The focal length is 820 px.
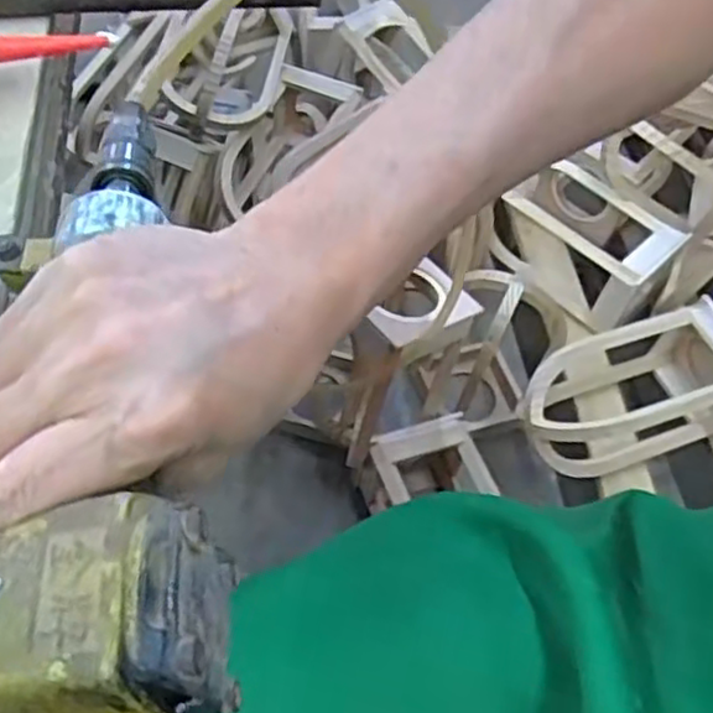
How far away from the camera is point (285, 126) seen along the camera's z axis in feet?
3.963

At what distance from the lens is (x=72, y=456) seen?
8.08 inches

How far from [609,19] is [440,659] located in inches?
9.82

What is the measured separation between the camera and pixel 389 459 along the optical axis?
952 millimetres

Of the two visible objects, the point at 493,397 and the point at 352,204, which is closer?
the point at 352,204

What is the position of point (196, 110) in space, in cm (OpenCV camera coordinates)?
(-20.3, -31.0, 100.7)

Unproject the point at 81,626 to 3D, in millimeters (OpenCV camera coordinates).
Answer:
(-62, 60, 183)

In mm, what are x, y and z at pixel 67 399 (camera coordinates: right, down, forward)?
(-75, 11, 210)

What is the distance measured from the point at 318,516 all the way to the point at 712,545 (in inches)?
26.75

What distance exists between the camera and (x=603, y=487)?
39.23 inches

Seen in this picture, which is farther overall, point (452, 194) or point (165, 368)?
point (452, 194)

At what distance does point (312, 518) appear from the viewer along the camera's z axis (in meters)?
1.019

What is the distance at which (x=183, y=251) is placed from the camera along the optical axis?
0.814 feet

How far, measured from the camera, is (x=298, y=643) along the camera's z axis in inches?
13.58

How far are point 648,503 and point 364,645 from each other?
0.173m

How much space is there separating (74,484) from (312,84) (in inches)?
39.61

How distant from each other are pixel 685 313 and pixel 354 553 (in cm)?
70.7

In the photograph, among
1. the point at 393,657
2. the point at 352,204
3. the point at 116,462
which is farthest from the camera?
the point at 393,657

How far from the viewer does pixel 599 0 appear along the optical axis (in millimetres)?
257

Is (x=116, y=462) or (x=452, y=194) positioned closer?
(x=116, y=462)

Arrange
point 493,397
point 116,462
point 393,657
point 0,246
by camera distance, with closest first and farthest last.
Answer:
point 116,462
point 0,246
point 393,657
point 493,397

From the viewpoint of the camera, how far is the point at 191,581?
196 mm

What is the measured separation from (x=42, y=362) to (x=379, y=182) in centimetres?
11.5
